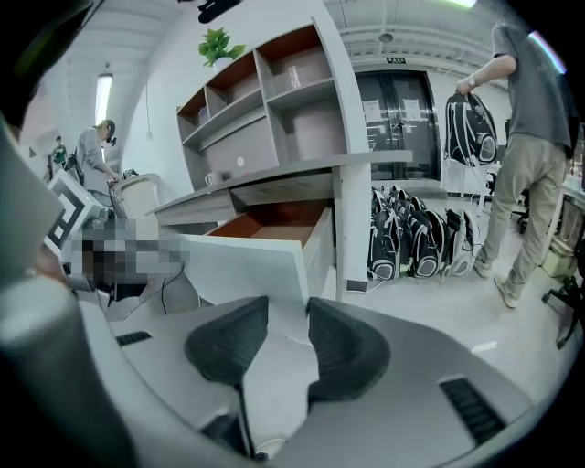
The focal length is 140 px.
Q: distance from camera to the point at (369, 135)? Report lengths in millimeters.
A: The point at (369, 135) sits about 2241 millimeters away.
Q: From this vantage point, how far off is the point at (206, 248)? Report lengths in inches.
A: 4.5 inches or so.
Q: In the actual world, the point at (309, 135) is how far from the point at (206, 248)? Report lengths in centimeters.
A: Approximately 58.0 centimeters.
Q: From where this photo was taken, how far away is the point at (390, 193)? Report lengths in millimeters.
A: It's about 1209 millimeters away.
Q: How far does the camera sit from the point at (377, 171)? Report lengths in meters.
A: 2.478 meters or so.
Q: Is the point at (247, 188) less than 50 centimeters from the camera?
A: yes
